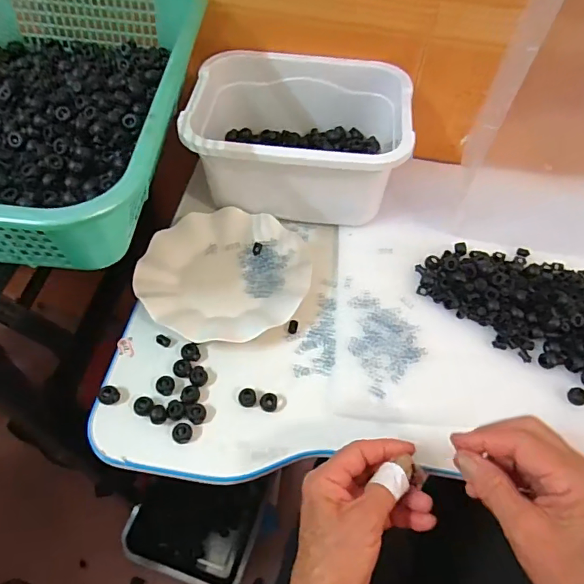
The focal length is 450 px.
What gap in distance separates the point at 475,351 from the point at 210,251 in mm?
317

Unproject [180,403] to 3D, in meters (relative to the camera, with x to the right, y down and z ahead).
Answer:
(-0.105, 0.105, 0.427)

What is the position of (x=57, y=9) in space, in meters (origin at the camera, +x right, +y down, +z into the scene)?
(-0.279, -0.337, 0.545)

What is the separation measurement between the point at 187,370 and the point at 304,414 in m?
0.123

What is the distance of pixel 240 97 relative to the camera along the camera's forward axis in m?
0.602

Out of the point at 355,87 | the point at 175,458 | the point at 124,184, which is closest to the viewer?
the point at 124,184

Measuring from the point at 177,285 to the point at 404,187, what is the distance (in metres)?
0.311

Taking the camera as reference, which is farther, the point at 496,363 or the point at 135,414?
the point at 496,363

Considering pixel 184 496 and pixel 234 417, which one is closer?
pixel 234 417

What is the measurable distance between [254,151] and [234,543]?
2.602 ft

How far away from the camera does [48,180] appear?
42.1cm

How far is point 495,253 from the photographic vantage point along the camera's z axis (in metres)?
0.554

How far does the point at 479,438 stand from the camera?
1.017 ft

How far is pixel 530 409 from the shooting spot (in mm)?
462

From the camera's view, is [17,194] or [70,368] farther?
[70,368]

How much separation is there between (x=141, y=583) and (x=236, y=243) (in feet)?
2.474

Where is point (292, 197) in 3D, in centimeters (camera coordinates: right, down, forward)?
(0.1, -11.2, 54.2)

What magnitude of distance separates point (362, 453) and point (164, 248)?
312mm

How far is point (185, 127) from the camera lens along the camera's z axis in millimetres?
484

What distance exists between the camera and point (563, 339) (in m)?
0.474

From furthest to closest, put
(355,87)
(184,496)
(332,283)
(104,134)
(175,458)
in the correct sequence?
(184,496) → (355,87) → (332,283) → (104,134) → (175,458)

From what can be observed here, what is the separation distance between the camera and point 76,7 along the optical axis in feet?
1.790

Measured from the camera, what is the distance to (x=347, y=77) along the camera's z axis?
1.877 ft
